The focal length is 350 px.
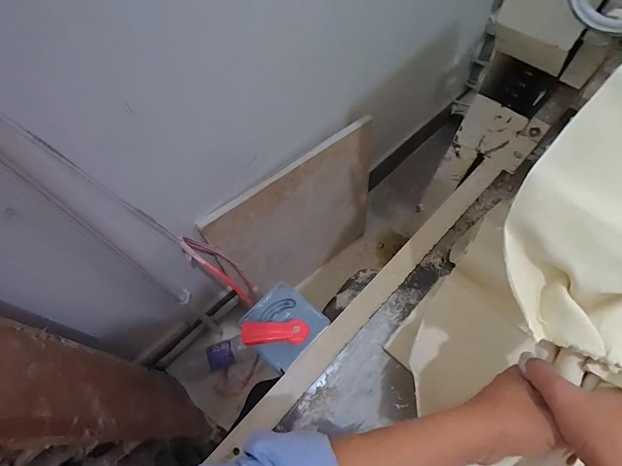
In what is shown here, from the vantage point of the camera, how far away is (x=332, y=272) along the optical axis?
116.2cm

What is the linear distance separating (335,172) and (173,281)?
0.459 m

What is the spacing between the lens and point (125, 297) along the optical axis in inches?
28.00

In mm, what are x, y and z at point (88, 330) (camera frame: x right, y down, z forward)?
(-452, 199, 704)

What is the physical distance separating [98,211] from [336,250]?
75.5 centimetres

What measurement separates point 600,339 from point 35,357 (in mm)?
611

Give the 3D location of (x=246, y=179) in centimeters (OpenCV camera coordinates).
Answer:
(-13.0, -10.9, 70.2)

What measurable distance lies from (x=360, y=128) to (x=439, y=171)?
0.728 feet

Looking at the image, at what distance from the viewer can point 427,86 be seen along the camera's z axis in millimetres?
1234

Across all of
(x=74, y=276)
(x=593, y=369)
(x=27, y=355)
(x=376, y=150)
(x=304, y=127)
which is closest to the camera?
(x=593, y=369)

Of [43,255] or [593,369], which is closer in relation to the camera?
[593,369]

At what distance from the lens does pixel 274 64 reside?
567 mm

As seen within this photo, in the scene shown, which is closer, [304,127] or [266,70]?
[266,70]

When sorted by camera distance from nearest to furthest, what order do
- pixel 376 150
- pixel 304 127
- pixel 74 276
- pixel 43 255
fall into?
pixel 43 255 → pixel 74 276 → pixel 304 127 → pixel 376 150

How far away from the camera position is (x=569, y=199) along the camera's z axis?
0.980 feet

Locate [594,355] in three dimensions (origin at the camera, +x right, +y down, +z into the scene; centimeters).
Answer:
(22.5, 9.7, 27.5)

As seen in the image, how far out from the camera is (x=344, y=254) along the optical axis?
1.177 m

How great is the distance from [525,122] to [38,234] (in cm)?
71.3

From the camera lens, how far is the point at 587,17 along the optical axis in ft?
0.995

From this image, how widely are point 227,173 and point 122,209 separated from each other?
0.621 feet

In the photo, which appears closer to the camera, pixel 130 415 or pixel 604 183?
pixel 604 183

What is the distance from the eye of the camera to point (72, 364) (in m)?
0.506

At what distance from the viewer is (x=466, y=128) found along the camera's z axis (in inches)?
23.11
